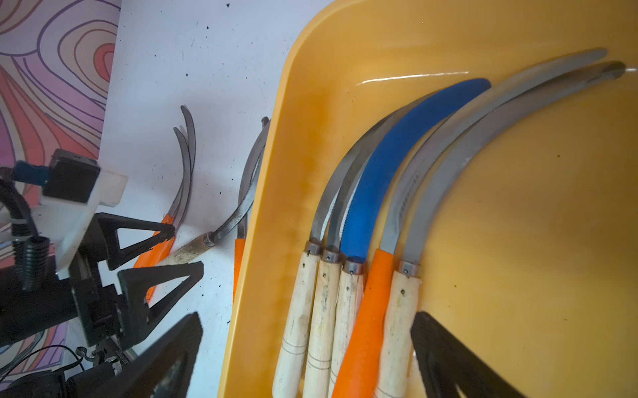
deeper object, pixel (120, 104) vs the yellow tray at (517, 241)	Pixel (120, 104)
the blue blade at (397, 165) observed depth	19 cm
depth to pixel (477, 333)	16 cm
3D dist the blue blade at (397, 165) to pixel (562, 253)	11 cm
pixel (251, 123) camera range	29 cm
